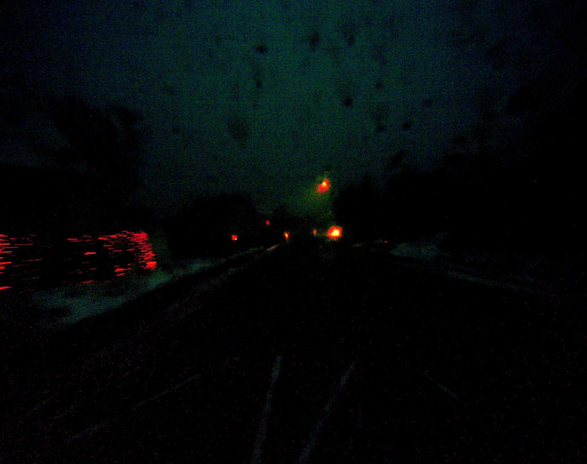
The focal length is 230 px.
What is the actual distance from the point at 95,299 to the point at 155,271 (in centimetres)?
407

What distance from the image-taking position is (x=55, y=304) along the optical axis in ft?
16.7

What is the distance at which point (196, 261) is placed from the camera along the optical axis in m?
16.9

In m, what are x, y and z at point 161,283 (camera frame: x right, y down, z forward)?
(-4.73, 1.82, 7.83)

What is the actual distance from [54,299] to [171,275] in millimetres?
3925

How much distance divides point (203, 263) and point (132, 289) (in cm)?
911

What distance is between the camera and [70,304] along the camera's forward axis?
16.6 feet

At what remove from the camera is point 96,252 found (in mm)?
7670

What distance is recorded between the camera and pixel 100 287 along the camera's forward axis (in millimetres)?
6719

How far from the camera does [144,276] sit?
7.73 metres

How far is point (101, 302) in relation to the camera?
5.55 metres

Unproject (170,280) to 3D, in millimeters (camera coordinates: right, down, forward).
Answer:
(-4728, 1810, 8352)

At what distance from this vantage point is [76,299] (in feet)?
17.3

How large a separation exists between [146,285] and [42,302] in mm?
2585

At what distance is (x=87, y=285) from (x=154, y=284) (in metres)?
2.15

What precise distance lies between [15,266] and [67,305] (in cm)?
196

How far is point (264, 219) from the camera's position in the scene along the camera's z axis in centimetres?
6229

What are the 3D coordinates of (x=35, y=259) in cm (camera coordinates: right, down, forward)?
(-715, 75, 587)
